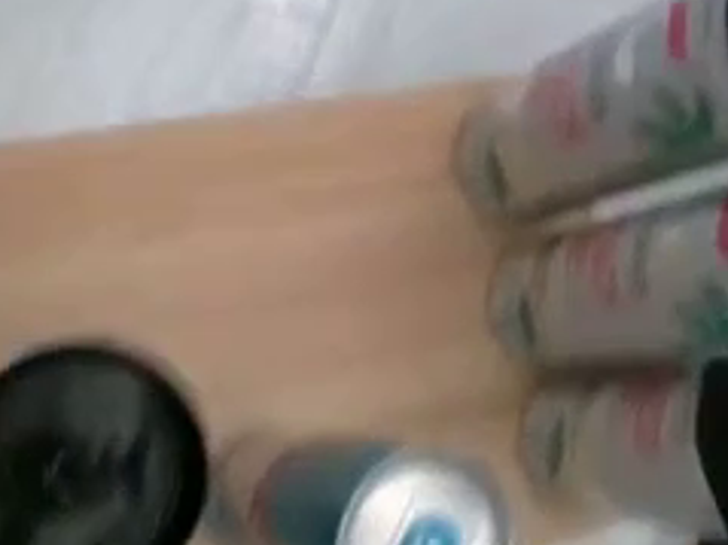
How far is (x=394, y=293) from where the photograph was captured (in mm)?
403

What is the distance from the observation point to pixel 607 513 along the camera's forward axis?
0.432 meters

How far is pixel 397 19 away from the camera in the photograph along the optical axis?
18.77 inches

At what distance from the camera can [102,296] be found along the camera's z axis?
356 millimetres

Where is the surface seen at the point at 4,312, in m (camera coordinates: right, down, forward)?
(-0.128, 0.014, 0.341)

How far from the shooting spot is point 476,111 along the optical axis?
419 millimetres

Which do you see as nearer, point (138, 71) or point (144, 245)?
point (144, 245)

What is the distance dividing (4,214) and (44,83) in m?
0.084

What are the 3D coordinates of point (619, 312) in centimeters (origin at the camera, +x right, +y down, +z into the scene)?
(8.6, 1.3, 34.9)

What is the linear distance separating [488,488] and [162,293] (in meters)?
0.157

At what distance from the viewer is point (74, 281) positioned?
352mm

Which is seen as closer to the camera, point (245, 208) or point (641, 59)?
point (641, 59)

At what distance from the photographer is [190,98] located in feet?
1.411

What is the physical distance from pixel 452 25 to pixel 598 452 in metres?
0.223

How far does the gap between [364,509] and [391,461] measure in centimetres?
1.4

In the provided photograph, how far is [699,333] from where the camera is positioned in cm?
32.4

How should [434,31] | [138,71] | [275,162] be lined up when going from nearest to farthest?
1. [275,162]
2. [138,71]
3. [434,31]

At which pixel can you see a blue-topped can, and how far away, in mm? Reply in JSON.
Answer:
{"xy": [412, 540], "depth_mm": 251}
